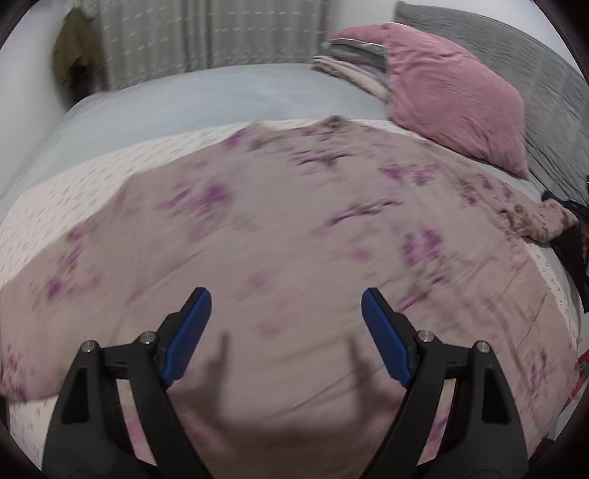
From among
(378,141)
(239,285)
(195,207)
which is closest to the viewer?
(239,285)

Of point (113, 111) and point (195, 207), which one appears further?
point (113, 111)

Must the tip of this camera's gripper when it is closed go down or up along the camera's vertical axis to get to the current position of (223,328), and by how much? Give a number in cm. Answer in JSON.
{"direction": "down", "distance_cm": 2.7}

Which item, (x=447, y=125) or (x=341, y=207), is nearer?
(x=341, y=207)

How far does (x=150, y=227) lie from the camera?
186 mm

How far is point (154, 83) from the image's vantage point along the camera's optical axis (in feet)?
2.50

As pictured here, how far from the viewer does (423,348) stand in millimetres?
63

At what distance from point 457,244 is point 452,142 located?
1.309 feet

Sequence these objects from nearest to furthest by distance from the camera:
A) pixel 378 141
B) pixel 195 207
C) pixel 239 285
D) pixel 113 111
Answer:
pixel 239 285 → pixel 195 207 → pixel 378 141 → pixel 113 111

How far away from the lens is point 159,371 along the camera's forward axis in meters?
0.06

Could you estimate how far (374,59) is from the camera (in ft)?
1.97

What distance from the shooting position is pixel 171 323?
7.8 centimetres

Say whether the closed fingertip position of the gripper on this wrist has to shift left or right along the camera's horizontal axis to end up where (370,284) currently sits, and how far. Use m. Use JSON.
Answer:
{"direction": "right", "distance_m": 0.064}

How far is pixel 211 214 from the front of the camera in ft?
0.67

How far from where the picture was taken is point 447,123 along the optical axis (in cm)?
41.2

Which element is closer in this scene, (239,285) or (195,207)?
(239,285)

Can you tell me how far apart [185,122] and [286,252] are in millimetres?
419

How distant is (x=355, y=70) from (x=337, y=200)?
84.6 cm

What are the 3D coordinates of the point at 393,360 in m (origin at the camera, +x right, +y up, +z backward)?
(0.039, -0.046, -0.068)

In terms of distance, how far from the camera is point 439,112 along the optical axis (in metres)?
0.41

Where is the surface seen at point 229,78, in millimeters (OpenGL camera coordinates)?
(-227, 616, -710)

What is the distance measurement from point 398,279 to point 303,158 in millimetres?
193

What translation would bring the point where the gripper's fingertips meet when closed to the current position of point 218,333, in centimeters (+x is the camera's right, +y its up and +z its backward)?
(-4.5, -3.0, -0.5)

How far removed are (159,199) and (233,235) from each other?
97mm

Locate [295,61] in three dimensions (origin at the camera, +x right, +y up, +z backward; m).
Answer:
(0.082, 1.680, -1.709)

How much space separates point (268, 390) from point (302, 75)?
1037mm

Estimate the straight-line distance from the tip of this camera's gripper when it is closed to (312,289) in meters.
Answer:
0.04
